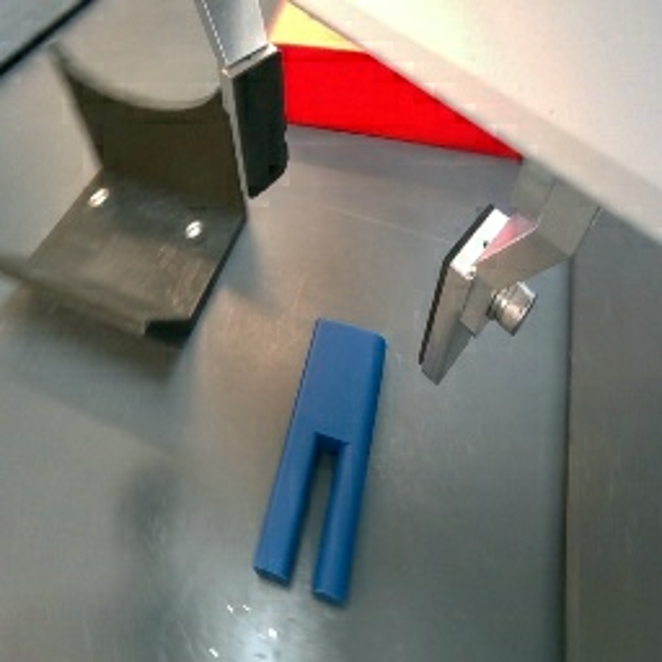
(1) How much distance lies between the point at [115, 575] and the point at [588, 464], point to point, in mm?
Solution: Best guess: 216 millimetres.
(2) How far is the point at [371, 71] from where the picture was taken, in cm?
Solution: It's about 28.7 centimetres away.
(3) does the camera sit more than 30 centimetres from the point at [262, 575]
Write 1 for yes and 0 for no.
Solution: 0
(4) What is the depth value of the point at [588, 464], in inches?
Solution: About 7.1 inches.
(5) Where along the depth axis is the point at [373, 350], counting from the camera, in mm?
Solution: I'd say 211 millimetres.
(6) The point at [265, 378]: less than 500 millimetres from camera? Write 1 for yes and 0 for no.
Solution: 1
